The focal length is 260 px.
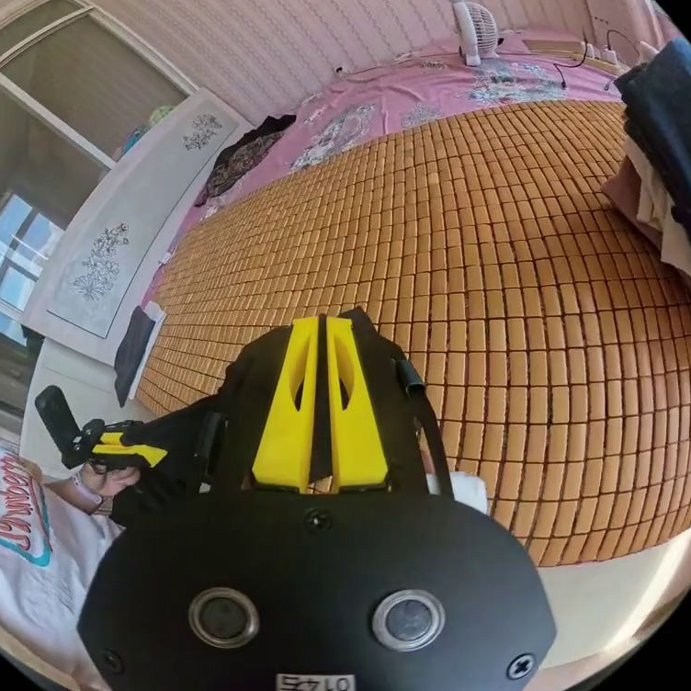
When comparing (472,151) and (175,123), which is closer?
(472,151)

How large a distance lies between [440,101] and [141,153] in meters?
1.495

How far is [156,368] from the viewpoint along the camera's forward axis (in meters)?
0.671

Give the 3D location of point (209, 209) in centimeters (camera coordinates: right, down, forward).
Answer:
(-66.0, -65.7, 101.9)

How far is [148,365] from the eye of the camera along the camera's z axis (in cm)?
71.6

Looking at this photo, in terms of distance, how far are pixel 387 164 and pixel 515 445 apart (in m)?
0.570

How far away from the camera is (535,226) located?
0.939 feet

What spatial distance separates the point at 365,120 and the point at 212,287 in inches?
28.22

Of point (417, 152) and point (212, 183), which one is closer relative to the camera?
point (417, 152)

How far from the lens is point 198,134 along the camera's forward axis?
1079mm

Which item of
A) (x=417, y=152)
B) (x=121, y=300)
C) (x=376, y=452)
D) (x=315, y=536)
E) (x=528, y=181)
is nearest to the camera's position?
(x=315, y=536)

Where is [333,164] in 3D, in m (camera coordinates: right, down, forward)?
(-0.025, -0.502, 0.601)

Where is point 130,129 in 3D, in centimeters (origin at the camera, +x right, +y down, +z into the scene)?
(-148.2, -148.6, 95.5)

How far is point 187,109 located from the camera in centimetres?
98.6

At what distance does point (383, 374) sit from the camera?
0.088 m

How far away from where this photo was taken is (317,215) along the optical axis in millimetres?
536

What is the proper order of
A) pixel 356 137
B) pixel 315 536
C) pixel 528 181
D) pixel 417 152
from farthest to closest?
pixel 356 137, pixel 417 152, pixel 528 181, pixel 315 536

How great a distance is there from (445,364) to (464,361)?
0.023m

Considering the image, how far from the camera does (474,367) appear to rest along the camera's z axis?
27.7cm

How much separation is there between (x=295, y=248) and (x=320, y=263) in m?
0.099

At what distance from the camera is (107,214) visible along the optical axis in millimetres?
802

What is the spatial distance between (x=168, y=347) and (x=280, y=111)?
5.407 ft

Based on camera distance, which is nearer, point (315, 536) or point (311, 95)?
point (315, 536)
